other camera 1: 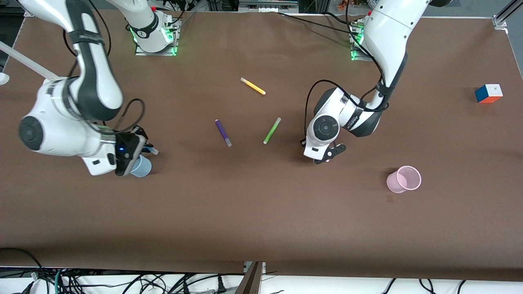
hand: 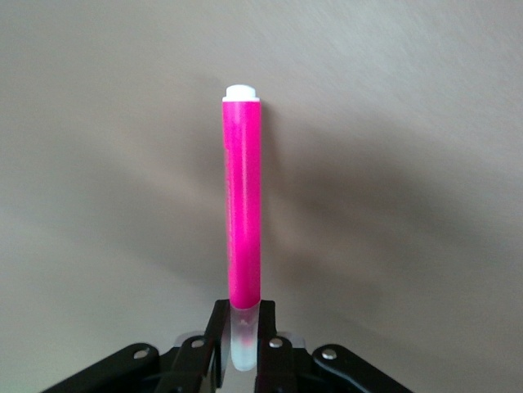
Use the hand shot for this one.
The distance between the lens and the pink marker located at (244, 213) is 13.2 cm.
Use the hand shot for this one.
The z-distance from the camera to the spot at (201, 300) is 20.3 cm.
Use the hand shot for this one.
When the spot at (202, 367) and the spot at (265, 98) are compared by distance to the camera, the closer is the spot at (202, 367).
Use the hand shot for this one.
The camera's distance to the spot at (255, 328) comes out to 14.7 cm.
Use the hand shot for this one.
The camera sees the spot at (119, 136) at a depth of 18.1 cm.
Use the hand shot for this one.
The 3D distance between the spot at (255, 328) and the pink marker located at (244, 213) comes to 5.7 cm.
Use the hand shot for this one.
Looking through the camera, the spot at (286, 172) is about 16.3 cm away.
